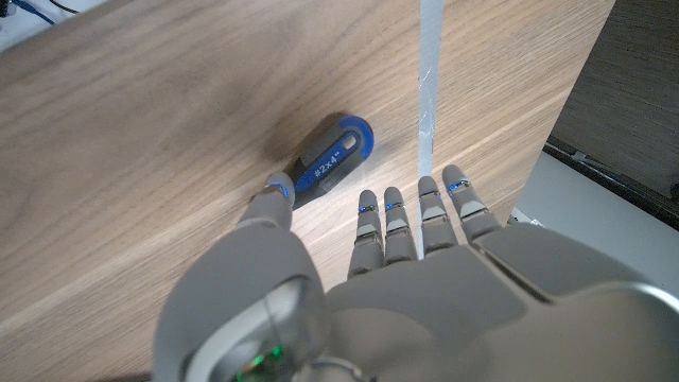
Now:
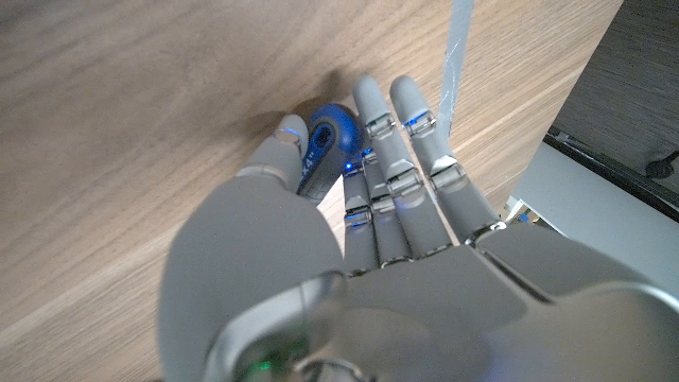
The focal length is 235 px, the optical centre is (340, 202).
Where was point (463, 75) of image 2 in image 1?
[439, 98]
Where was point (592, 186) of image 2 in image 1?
[613, 207]
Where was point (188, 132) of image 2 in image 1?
[187, 144]
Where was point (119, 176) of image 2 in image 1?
[130, 179]
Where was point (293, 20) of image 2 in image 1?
[274, 55]
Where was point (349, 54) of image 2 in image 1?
[326, 81]
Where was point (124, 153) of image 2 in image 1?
[135, 160]
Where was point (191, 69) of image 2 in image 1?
[190, 94]
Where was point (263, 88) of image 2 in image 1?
[251, 109]
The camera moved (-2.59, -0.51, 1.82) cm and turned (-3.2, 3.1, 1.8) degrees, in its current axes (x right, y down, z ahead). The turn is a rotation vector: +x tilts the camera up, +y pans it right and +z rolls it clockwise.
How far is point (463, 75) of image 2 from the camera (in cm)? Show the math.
Match in image 1: (439, 98)
Lens distortion: small, but non-square pixels can throw off triangulation
Depth by eye: about 19.4 cm
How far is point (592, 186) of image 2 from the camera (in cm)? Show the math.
Match in image 1: (613, 207)
Lens distortion: small
With the camera's turn undone = (613, 207) rotated by (3.2, -3.1, -1.8) degrees = (585, 186)
Parallax in x = 585 - 592 = -7 px, too small to triangulate
Depth by eye: about 147.5 cm
